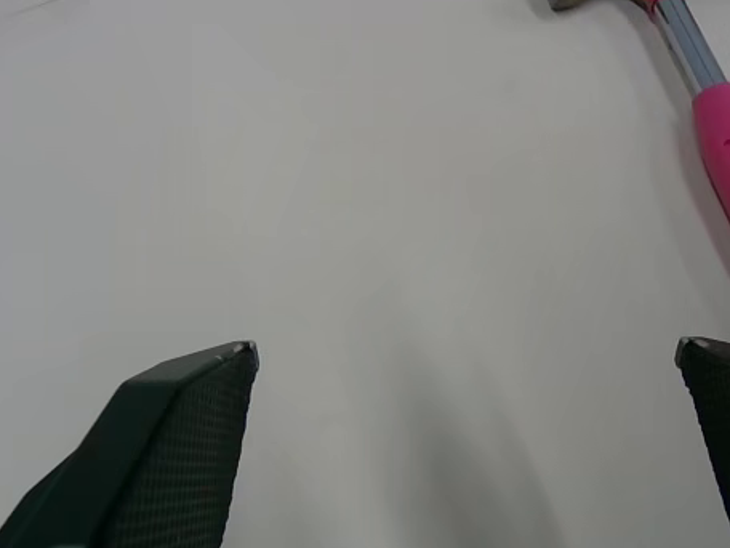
Give the 3D distance separating the surface at [484, 476] and the surface at [431, 361]. Answer in centimetres. No need to be exact. Answer in a sentence. The 3D distance between the surface at [484, 476] and the surface at [431, 361] comes to 3 cm.
I'm trying to figure out if the surface at [703, 399] or the surface at [418, 438] is closer to the camera. Which? Answer in a sentence. For the surface at [703, 399] versus the surface at [418, 438], closer to the camera is the surface at [703, 399].
The surface at [682, 28] or the surface at [484, 476], which one's closer? Answer in a sentence. Between the surface at [682, 28] and the surface at [484, 476], the nearer to the camera turns out to be the surface at [484, 476].
What is the depth value of the surface at [617, 189] in centimetres? No need to be exact. Answer in a sentence. The range from the camera to the surface at [617, 189] is 19 cm.
Tell me the distance from the camera to the surface at [431, 361]. Answer in centimetres. No need to be exact. Answer in a sentence. From where the picture was taken, the surface at [431, 361] is about 17 cm away.
For this image, determine the depth of the surface at [362, 402]. Answer in centimetres. No need to be exact. Answer in a sentence. The camera is separated from the surface at [362, 402] by 17 cm.
Work out how far the surface at [418, 438] is from the surface at [362, 402]. Answer in centimetres. No need to be exact. Answer in a sentence. The surface at [362, 402] lies at a distance from the surface at [418, 438] of about 2 cm.
